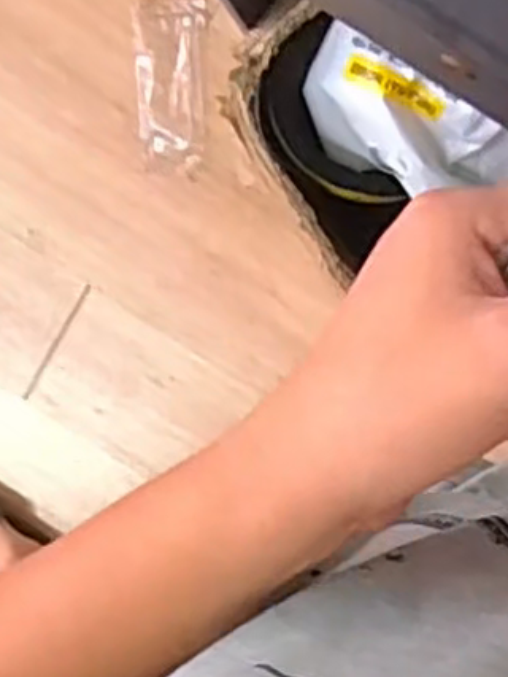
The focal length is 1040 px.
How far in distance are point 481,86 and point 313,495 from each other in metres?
0.443

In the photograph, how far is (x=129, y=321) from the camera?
146.1 centimetres

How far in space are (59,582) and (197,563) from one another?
4.4 centimetres

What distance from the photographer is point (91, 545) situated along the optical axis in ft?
1.037

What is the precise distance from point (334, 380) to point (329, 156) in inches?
36.10

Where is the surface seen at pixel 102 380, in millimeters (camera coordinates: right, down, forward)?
(-206, 61, 1461)

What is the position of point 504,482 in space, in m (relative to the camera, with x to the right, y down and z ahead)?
(0.115, 0.066, 0.470)

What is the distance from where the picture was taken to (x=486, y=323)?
0.931 feet

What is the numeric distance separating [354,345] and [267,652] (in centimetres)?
9.3

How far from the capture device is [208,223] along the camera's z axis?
1449 mm

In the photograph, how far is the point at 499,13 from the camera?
0.631 m

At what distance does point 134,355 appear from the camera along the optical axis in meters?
1.453

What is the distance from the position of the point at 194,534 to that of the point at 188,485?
1.5cm

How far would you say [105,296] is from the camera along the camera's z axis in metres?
1.472

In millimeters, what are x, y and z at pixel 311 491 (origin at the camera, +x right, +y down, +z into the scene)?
(17, 44, 297)

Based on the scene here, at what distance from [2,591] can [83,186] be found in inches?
47.46

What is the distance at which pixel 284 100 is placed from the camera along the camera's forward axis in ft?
3.701

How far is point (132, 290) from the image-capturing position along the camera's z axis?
146.6cm
